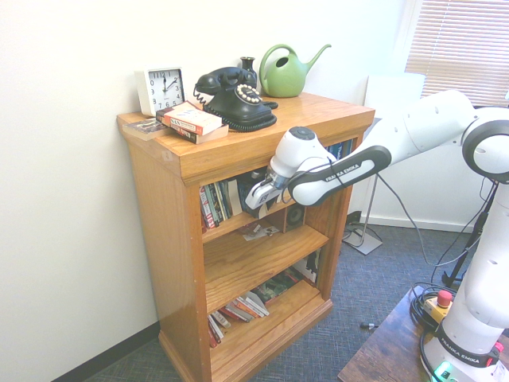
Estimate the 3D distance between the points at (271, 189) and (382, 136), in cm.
34.9
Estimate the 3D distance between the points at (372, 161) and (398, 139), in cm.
6.7
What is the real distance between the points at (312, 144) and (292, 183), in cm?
12.0
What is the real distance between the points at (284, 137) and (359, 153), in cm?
21.6
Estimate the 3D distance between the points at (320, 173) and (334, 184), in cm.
4.1
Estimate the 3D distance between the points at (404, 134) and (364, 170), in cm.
10.8
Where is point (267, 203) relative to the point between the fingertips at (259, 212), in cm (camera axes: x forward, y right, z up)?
-0.2, 2.7, 3.0
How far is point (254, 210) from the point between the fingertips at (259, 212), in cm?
5.1
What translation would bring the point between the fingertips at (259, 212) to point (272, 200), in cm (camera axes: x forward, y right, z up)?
-2.5, 4.2, 4.1
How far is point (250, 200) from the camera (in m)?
0.918
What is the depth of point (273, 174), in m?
0.893
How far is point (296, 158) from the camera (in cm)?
83.4
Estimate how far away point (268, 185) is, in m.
0.912
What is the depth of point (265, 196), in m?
0.928
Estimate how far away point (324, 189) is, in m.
0.753
